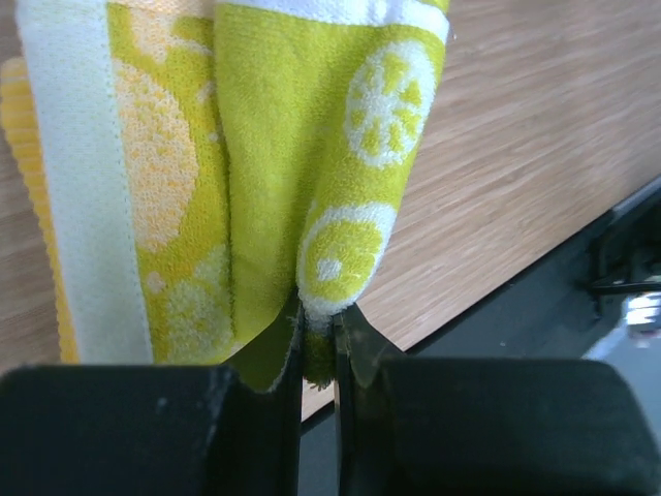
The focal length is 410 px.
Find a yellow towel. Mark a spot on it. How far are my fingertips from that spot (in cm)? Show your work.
Where the fingertips would meet: at (322, 300), depth ≈ 14.9 cm
Yellow towel: at (184, 222), depth ≈ 12.0 cm
Ahead = object depth - fingertip depth = 12.0 - 14.9 = -2.9 cm
Right of the fingertips ≈ -4.0 cm
Down from the fingertips ≈ -2.6 cm
Distance = √(ahead² + right² + down²) = √((-2.9)² + (-4.0)² + (-2.6)²) = 5.6 cm
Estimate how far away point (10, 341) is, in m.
0.123
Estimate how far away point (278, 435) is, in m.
0.061
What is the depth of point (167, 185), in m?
0.114
